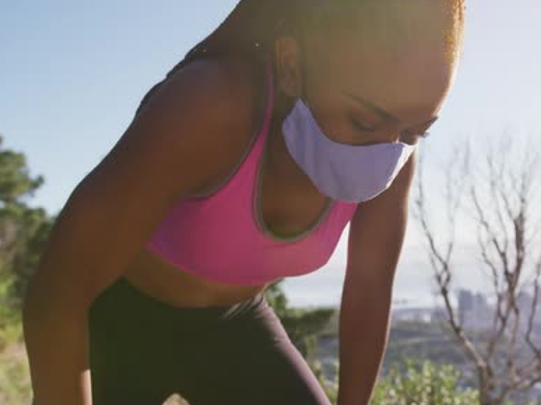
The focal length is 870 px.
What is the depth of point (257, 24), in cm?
107.2
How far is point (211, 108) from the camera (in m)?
0.94
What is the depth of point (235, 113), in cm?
97.1
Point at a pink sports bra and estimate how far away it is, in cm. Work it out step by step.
Pixel: (242, 228)
Edges: (150, 239), (351, 217)
Span in the image = √((351 − 150)² + (239 − 217)²) = 202 px
True span ≈ 26.0 cm
Distance from the camera = focal length × true span ÷ span in the image = 870 × 26.0 ÷ 202 = 112.0 cm
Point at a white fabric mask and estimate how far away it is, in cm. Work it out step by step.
Pixel: (341, 159)
Edges: (283, 133), (392, 180)
Span in the image = √((392 − 283)² + (180 − 133)²) = 119 px
True span ≈ 15.1 cm
Distance from the camera = focal length × true span ÷ span in the image = 870 × 15.1 ÷ 119 = 110.4 cm
